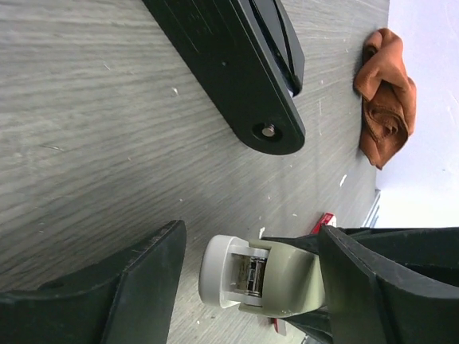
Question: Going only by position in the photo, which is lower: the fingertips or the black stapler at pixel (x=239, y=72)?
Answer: the fingertips

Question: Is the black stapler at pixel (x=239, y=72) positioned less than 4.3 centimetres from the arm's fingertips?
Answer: nope

